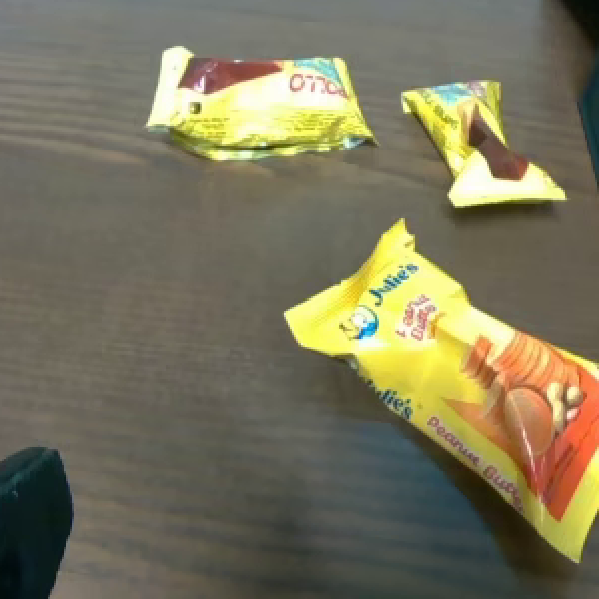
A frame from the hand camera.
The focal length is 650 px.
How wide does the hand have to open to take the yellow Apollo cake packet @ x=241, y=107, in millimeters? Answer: The yellow Apollo cake packet @ x=241, y=107: about 46 mm.
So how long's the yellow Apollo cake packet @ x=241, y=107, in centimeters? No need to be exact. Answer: Looks like 10 cm.
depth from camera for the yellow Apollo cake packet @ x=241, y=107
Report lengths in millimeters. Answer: I'd estimate 299 mm.
